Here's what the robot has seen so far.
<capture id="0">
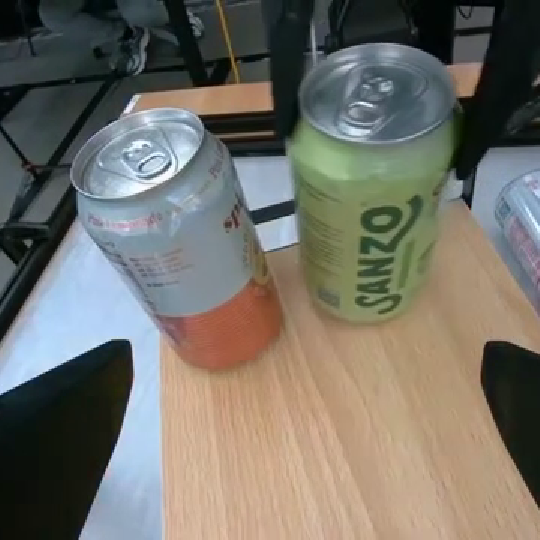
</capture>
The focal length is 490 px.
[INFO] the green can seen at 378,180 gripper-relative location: 3.3 cm right, 2.7 cm up and 8.1 cm forward
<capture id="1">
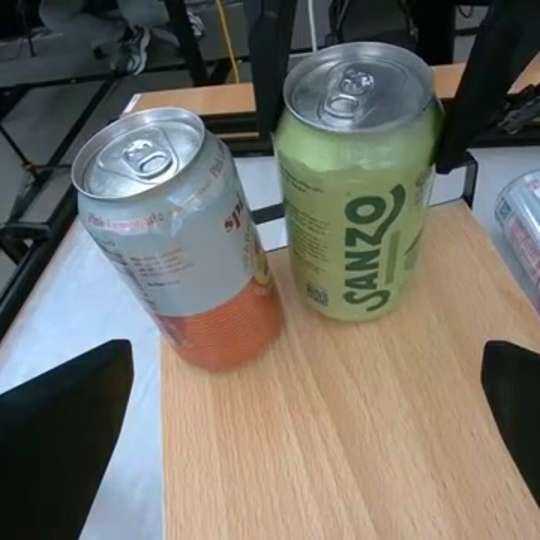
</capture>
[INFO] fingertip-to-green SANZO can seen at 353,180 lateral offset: 2.4 cm right
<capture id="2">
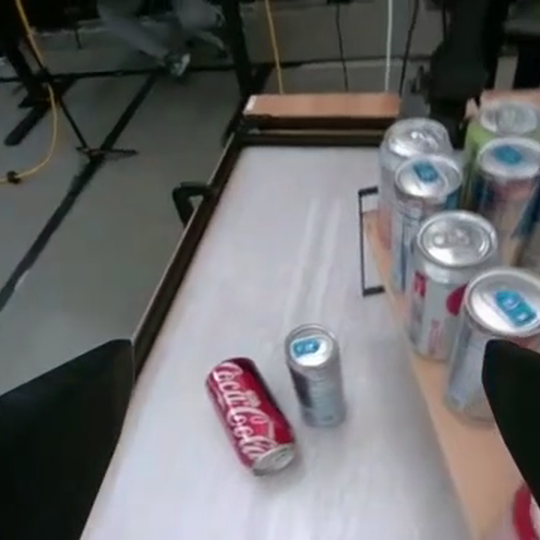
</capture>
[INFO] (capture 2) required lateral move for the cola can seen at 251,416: left
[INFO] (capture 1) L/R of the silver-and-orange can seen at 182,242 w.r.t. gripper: left
